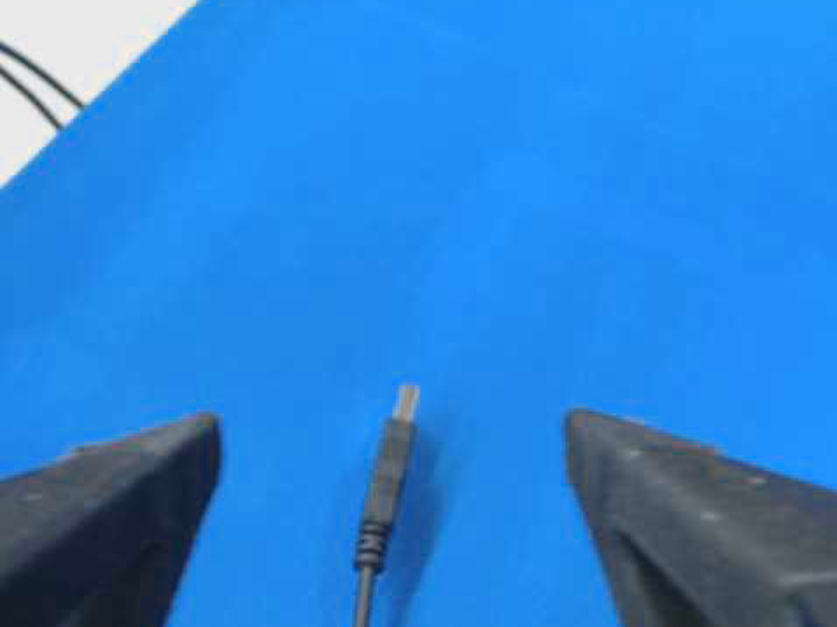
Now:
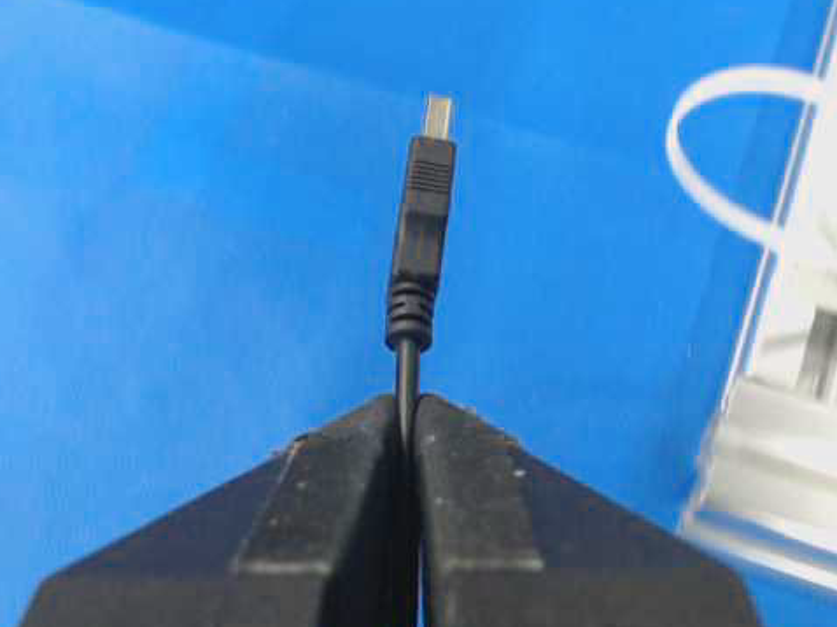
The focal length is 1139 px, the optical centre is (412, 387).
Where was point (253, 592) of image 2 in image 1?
on the gripper
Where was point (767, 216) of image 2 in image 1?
out of view
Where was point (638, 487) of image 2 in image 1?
out of view
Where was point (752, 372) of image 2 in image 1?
out of view
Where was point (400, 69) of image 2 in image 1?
out of view
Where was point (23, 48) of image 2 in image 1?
out of view
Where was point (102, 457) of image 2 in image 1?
out of view
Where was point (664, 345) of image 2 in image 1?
out of view
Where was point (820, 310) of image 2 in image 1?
out of view
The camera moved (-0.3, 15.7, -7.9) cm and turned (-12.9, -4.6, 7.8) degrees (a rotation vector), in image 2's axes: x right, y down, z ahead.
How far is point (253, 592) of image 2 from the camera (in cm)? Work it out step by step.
Same point in image 1: it moves with the camera, so can't triangulate
Depth ≈ 7.6 cm
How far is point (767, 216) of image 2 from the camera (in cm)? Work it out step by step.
Same point in image 1: out of view, so can't triangulate
Depth ≈ 27.3 cm
